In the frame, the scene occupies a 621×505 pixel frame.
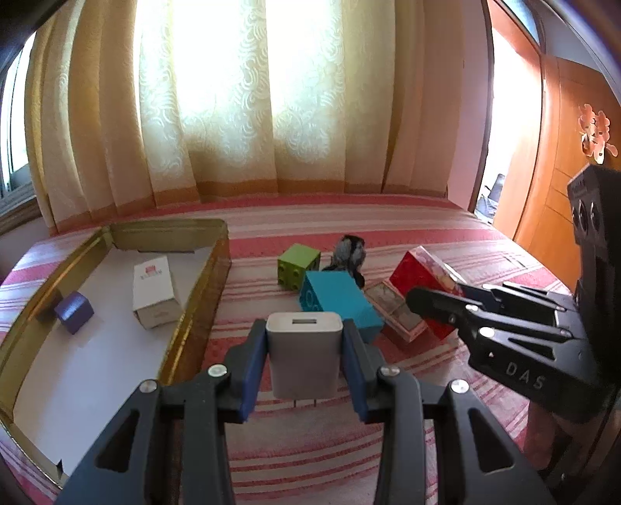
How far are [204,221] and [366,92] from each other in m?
0.42

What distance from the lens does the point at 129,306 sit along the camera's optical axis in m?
0.19

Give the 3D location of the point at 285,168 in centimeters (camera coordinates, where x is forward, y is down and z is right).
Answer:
(45.4, -19.9, -3.7)

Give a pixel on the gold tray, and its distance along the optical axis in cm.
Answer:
(202, 287), 17.1 cm

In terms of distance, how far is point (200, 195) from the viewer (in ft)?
1.42

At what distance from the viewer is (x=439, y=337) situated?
141 millimetres

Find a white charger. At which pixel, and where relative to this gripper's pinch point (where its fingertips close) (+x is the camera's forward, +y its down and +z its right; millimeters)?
(305, 354), offset (-22, 8, 1)

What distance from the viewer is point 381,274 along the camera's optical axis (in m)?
0.27

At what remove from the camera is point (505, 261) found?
1.088 feet

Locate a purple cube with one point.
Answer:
(73, 312)

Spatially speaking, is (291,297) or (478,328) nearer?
(478,328)

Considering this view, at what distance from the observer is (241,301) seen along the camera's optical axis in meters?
0.22

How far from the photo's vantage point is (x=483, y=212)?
2.97 meters

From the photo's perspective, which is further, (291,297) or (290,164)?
(290,164)

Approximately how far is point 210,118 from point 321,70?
0.23m

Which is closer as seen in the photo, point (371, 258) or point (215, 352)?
point (215, 352)

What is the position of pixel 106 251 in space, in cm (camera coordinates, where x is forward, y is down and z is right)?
(24.7, -2.1, -27.6)

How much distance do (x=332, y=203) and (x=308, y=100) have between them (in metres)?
0.21

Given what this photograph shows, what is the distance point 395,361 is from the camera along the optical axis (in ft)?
0.57

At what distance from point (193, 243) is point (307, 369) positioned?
0.725ft
